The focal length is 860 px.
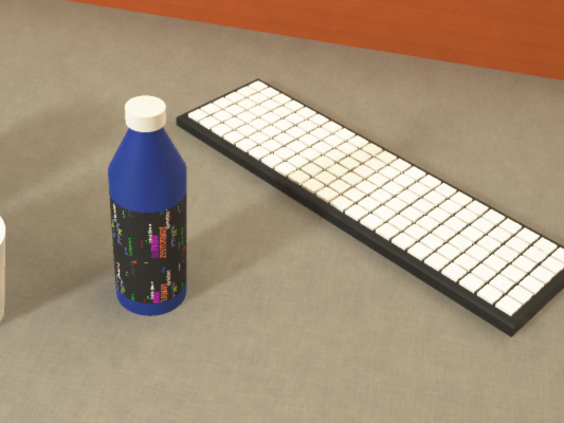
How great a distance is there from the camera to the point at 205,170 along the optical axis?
904 millimetres

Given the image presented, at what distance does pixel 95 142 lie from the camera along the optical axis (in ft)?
3.051

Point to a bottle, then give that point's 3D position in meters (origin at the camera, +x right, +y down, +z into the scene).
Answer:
(148, 213), at (-0.103, 0.001, 0.665)

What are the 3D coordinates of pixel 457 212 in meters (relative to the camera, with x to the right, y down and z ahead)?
(0.173, 0.001, 0.856)

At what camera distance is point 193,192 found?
0.873m

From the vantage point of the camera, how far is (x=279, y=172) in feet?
2.905

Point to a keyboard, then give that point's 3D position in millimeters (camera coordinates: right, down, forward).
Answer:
(388, 204), at (105, -7, 853)

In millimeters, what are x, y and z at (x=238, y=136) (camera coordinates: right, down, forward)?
(-47, -80, 926)

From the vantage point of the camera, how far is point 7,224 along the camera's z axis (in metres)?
0.815

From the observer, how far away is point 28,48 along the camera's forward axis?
3.538 feet

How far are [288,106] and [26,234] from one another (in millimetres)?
334

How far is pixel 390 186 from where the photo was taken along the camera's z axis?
876 mm

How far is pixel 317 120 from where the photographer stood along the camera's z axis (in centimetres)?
96.3
